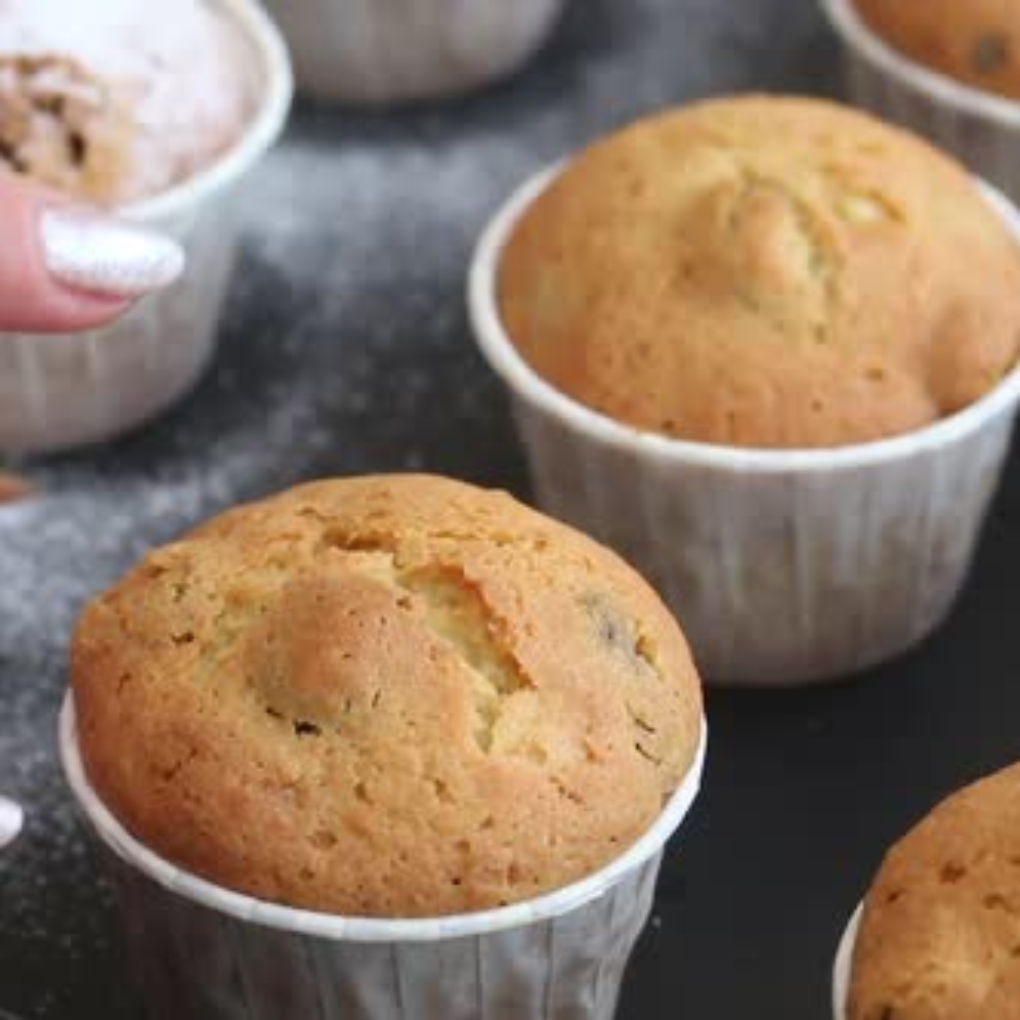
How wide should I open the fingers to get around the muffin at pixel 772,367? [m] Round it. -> A grasp on the muffin at pixel 772,367 requires a jaw opening of about 0.07m.
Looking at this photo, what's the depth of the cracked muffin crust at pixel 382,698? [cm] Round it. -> The range from the camera to the cracked muffin crust at pixel 382,698 is 39cm.
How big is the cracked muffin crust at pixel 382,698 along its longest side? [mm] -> The longest visible dimension of the cracked muffin crust at pixel 382,698 is 66mm.
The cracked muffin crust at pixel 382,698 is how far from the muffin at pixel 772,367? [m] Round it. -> The segment joining the muffin at pixel 772,367 and the cracked muffin crust at pixel 382,698 has a length of 0.08m.
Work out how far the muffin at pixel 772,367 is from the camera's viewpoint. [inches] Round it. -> The range from the camera to the muffin at pixel 772,367 is 17in.
